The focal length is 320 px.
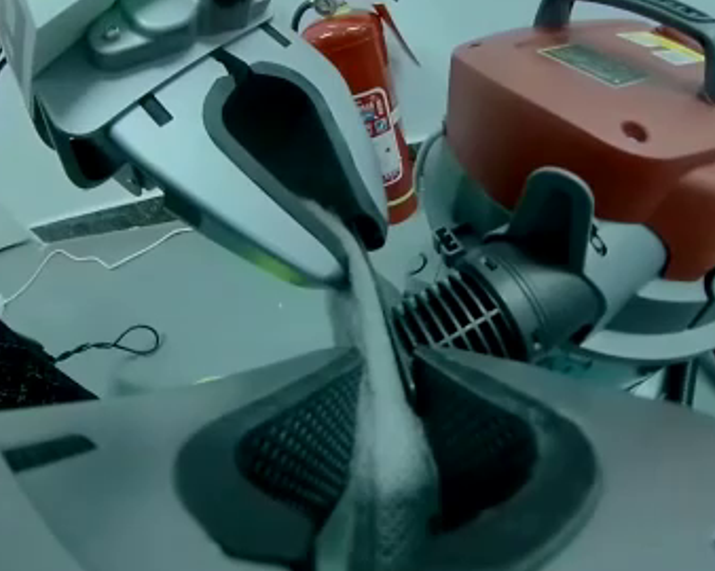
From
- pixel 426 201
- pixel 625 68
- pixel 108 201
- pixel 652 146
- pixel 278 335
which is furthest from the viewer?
pixel 108 201

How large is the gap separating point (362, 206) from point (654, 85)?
0.164m

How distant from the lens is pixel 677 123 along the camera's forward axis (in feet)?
0.276

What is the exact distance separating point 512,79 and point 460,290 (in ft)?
0.350

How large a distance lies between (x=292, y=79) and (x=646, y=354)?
0.237 meters

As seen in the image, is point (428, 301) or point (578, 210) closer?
point (578, 210)

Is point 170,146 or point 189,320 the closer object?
point 170,146

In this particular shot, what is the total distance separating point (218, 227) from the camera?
0.332 ft

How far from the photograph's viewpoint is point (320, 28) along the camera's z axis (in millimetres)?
353

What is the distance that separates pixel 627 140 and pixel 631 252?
0.053 meters

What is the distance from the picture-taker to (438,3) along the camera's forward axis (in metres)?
0.375

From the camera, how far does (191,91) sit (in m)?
0.091

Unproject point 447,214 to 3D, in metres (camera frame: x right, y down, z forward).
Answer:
(0.066, -0.051, 0.225)

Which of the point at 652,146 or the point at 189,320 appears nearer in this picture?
the point at 652,146

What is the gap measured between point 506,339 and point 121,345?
2.621 ft

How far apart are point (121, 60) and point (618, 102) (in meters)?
0.199

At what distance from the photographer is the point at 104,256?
0.822m

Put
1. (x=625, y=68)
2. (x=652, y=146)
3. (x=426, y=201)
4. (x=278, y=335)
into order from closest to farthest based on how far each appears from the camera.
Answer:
(x=652, y=146) → (x=625, y=68) → (x=426, y=201) → (x=278, y=335)

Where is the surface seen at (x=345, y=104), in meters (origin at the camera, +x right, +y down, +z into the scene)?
(-0.007, -0.081, 0.129)

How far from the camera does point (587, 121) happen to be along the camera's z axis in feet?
0.317

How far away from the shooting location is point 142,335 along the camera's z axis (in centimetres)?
65.8

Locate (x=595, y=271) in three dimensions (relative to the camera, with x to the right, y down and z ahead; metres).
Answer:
(0.099, -0.001, 0.115)

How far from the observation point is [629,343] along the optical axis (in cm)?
15.2
